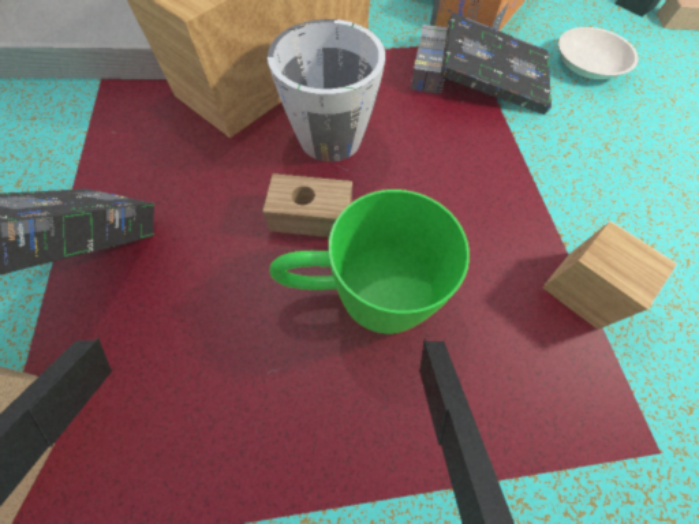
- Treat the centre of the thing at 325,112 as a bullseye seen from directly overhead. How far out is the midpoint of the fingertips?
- 24.0 centimetres
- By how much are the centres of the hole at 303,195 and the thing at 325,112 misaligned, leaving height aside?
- 9.4 centimetres
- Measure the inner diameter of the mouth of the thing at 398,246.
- 8.2 centimetres
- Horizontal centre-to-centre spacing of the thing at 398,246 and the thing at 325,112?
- 16.6 centimetres
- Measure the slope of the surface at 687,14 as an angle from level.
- 89°
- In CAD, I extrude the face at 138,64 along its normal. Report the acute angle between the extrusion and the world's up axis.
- 90°
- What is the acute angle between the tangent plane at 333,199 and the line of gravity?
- 90°
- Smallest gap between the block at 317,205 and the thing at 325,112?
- 3.7 centimetres
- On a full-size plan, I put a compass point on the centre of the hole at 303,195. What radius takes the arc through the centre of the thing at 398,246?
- 9.5 centimetres
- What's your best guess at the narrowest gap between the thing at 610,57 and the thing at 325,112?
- 23.4 centimetres
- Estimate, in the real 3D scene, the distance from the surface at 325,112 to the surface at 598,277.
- 22.4 centimetres
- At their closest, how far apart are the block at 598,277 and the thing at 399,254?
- 8.2 centimetres
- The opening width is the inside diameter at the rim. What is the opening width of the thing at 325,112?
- 8.1 centimetres
